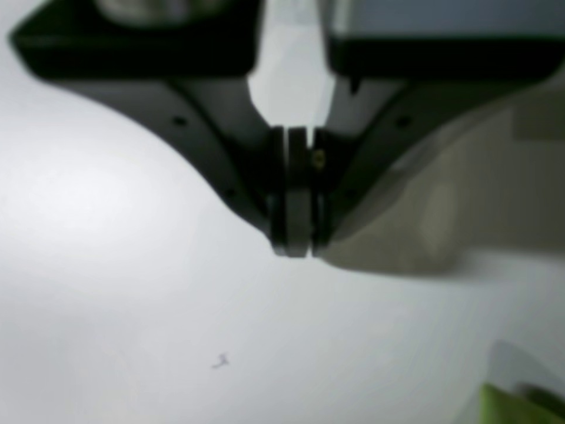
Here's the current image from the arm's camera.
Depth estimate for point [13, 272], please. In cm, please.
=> 15.3
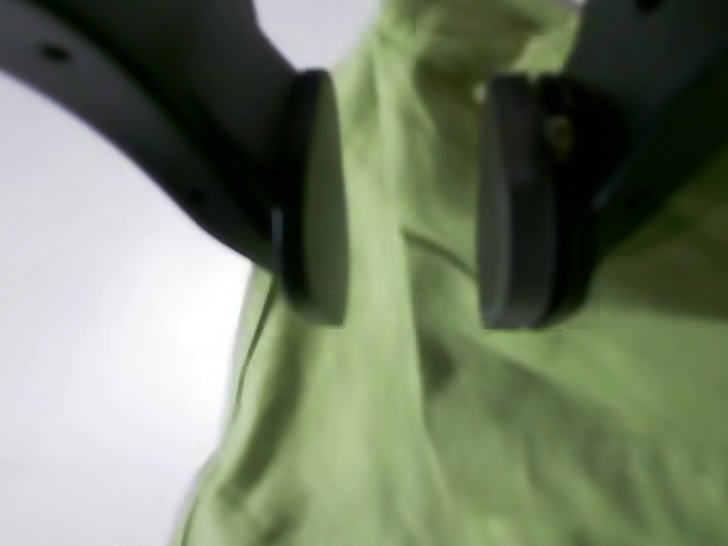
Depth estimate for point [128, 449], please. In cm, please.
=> 24.0
